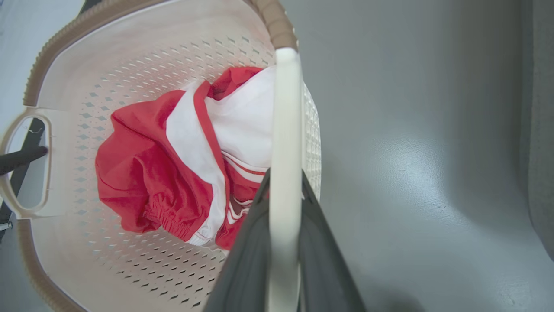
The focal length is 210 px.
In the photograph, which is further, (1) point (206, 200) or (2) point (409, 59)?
(2) point (409, 59)

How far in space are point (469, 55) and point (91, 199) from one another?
55.4cm

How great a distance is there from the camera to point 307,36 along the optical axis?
0.355m

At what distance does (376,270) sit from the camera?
315 millimetres

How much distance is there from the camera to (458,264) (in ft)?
0.929

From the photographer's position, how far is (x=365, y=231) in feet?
1.077

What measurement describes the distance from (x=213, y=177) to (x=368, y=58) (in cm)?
30.8

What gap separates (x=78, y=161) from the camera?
9.87 inches

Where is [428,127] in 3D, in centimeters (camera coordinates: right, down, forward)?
(23.0, -4.1, 31.9)

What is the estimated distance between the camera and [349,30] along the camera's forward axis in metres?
0.347

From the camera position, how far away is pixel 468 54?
0.991ft

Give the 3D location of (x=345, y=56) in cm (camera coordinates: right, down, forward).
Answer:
(11.3, -16.2, 35.0)

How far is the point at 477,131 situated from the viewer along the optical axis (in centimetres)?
29.5

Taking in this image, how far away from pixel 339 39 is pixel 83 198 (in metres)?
0.430

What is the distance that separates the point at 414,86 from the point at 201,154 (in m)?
0.329

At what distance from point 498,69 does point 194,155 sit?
1.386 ft

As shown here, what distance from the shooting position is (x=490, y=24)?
0.292 metres

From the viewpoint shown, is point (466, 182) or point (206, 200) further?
point (466, 182)

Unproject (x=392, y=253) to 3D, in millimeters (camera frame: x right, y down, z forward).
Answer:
(172, 148, 314)

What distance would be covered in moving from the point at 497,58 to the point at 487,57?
12 mm
